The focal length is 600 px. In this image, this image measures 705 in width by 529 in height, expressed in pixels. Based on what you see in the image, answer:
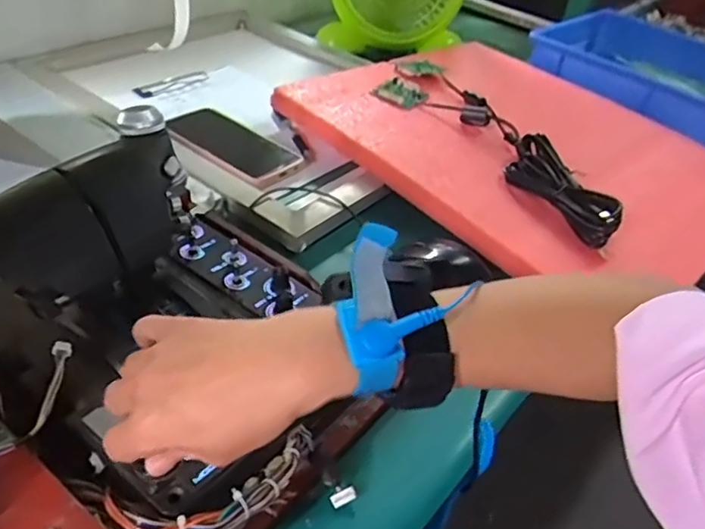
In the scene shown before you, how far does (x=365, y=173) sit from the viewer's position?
2.215 ft

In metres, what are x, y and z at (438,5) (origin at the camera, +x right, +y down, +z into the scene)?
(0.150, -0.449, 1.047)

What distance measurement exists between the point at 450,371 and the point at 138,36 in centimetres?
78.2

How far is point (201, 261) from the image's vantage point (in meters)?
0.458

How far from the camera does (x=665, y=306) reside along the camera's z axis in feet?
0.919

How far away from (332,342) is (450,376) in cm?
5.8

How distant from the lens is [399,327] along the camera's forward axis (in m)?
0.264

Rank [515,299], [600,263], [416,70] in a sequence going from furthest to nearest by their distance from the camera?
[416,70] > [600,263] > [515,299]

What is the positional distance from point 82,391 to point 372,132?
0.442 metres

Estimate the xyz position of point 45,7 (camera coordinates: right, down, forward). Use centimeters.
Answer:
(-41.5, -34.8, 82.0)

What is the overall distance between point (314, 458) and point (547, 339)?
17.4cm

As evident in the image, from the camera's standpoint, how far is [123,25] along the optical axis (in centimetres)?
85.6

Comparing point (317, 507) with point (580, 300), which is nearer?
point (580, 300)

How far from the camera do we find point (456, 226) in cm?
61.8

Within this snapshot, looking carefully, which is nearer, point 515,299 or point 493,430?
point 515,299

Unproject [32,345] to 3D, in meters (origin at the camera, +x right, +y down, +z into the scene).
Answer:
(-0.196, 0.050, 0.372)

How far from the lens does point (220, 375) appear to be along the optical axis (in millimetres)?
268

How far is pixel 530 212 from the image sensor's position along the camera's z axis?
0.637m

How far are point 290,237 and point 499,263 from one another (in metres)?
0.208

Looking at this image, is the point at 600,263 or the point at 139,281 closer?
the point at 139,281

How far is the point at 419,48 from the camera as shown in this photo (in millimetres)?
1084

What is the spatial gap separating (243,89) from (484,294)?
2.144 feet

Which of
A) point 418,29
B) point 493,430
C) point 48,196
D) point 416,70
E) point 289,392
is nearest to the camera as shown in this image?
point 289,392
